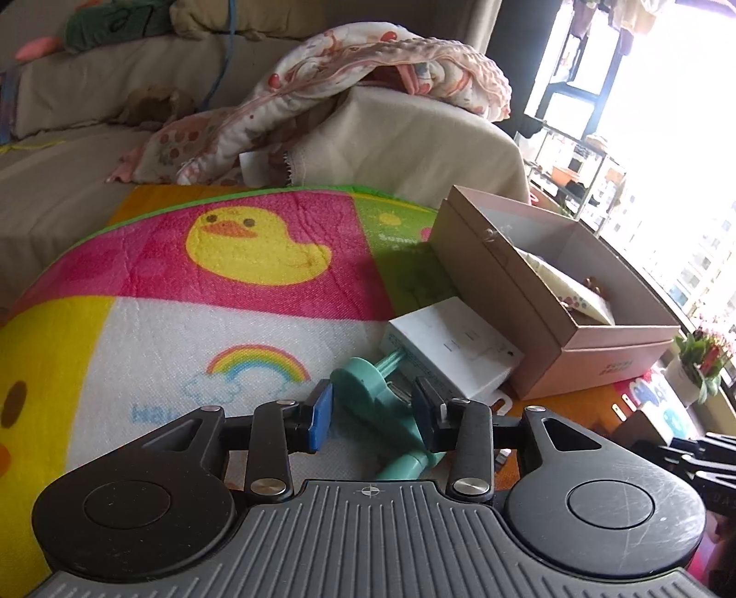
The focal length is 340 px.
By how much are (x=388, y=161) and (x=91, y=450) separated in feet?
1.370

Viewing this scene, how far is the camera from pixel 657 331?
212 mm

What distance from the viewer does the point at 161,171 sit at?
1.561 feet

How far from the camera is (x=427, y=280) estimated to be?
293 millimetres

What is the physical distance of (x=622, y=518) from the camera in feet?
0.136

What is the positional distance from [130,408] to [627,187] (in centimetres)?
251.7

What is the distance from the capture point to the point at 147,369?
0.493 ft

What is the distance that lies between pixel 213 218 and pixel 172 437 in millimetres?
252

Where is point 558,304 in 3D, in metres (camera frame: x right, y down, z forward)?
(0.114, 0.001, 0.185)

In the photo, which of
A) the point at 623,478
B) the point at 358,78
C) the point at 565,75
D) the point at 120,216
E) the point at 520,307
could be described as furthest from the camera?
the point at 565,75

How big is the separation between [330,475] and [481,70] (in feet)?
1.707

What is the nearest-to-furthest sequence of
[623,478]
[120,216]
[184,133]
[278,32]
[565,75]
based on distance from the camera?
[623,478] < [120,216] < [184,133] < [278,32] < [565,75]

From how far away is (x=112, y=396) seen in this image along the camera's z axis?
0.431 feet

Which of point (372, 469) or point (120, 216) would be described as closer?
point (372, 469)

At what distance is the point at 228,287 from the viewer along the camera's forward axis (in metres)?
0.219

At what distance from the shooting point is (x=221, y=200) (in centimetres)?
31.0

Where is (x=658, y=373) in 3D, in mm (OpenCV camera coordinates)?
(338, 82, 288)

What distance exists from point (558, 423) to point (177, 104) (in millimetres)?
879

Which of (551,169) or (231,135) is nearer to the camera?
(231,135)

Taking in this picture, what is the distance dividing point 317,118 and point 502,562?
0.479m

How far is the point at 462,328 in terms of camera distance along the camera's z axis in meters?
0.213

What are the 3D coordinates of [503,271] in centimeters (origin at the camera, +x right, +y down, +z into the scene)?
(9.7, -2.3, 23.6)
